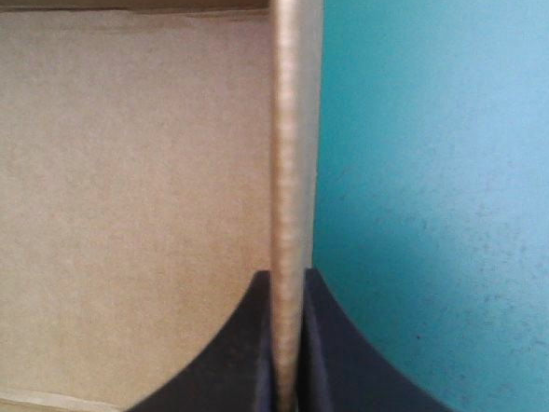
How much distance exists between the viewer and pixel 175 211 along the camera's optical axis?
183mm

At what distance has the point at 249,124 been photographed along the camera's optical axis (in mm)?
171

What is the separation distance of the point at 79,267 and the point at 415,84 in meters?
0.257

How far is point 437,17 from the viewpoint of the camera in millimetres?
340

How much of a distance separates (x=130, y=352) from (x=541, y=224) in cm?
24.0

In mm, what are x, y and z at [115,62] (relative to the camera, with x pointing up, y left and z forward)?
(55, 61, 175)

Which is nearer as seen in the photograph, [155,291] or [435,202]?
[155,291]

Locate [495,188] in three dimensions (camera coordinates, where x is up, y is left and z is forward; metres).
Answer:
(0.011, -0.141, 0.293)

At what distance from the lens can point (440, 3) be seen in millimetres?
342

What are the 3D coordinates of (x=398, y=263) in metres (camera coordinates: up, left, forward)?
(-0.038, -0.082, 0.307)

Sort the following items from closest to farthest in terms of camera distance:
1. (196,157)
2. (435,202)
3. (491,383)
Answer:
(196,157) < (491,383) < (435,202)

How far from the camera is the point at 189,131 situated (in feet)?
0.574

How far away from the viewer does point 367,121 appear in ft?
1.122

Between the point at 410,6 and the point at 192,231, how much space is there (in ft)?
0.895

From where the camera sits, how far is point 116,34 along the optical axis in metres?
0.173

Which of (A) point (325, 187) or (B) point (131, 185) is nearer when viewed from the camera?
(B) point (131, 185)

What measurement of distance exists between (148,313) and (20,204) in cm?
7.0

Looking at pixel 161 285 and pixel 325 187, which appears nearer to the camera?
pixel 161 285

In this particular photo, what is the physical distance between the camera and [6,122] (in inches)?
7.39

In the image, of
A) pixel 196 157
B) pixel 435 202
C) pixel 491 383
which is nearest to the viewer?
pixel 196 157

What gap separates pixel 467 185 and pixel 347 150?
0.288 feet

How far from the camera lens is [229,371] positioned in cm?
7.6

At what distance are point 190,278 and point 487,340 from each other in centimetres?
18.8
